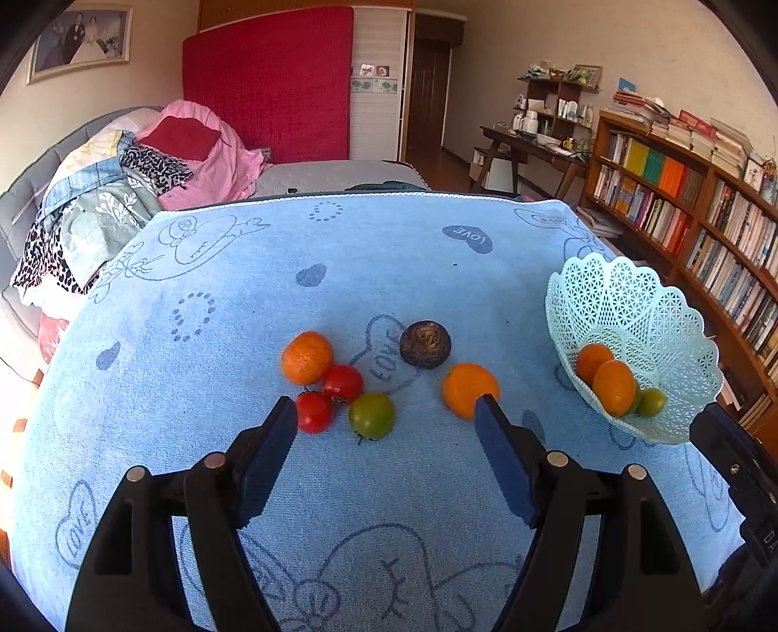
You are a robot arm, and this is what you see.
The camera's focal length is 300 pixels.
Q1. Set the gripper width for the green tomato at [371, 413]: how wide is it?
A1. 1.1 inches

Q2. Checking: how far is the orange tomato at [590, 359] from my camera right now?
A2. Depth: 8.1 inches.

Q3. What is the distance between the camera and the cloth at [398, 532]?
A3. Close to 5.7 inches.

